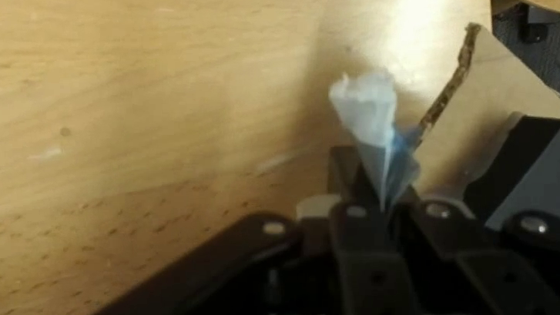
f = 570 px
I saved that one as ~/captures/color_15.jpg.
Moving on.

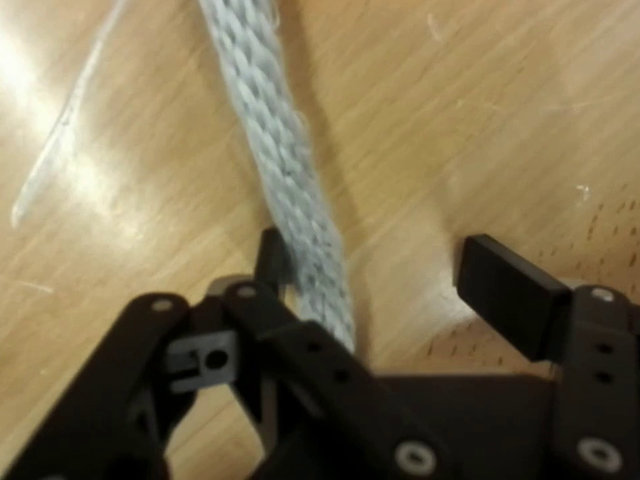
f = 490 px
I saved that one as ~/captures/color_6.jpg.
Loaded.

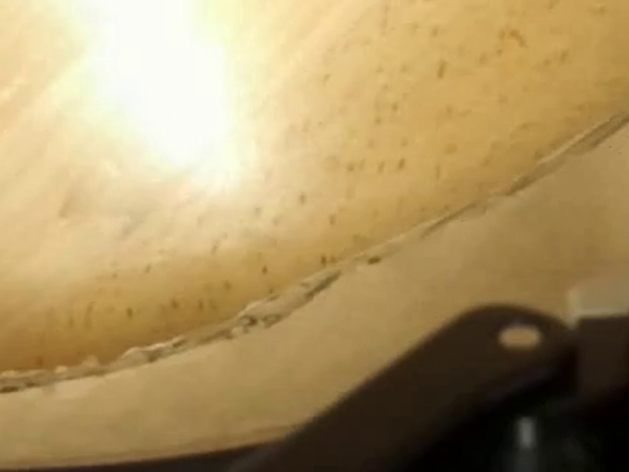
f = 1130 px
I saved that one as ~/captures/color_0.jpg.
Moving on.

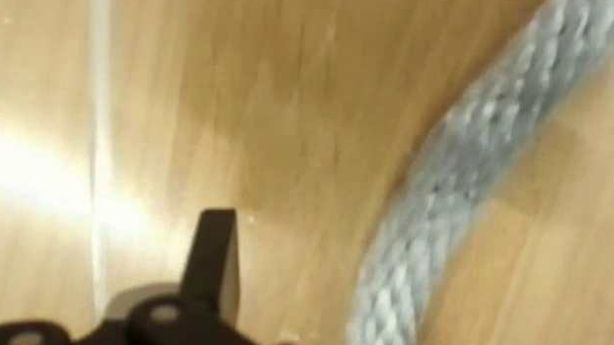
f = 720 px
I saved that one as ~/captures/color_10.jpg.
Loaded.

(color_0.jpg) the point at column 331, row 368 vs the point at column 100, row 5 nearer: point at column 331, row 368
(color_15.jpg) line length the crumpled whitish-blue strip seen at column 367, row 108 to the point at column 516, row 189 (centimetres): 5
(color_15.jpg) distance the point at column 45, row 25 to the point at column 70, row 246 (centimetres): 8
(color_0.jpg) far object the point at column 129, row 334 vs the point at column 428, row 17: point at column 129, row 334
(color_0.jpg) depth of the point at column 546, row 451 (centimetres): 12
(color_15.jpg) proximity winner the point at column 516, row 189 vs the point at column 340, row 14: point at column 516, row 189
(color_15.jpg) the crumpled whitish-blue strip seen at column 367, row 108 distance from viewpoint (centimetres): 15
